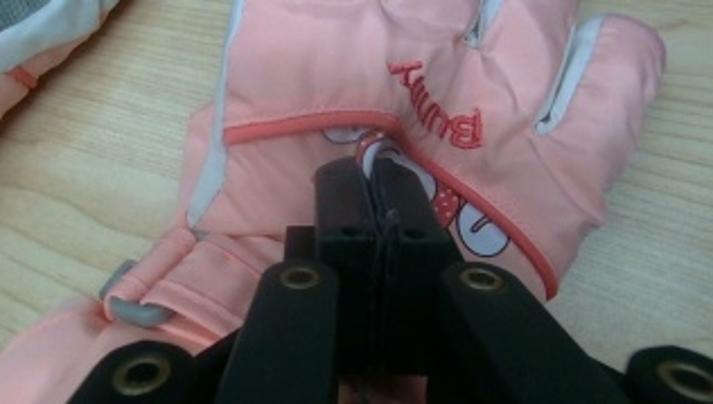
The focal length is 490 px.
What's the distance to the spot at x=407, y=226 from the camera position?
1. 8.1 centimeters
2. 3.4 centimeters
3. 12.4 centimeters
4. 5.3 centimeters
1. 8.1 centimeters
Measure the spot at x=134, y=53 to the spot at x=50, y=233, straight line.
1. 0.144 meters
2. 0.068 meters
2. 0.068 meters
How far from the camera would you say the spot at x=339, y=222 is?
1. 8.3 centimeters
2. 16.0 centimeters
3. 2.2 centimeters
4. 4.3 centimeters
1. 8.3 centimeters
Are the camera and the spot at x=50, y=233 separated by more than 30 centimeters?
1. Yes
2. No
2. No
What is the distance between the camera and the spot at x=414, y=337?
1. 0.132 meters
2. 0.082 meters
2. 0.082 meters
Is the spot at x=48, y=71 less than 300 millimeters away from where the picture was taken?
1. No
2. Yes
2. Yes
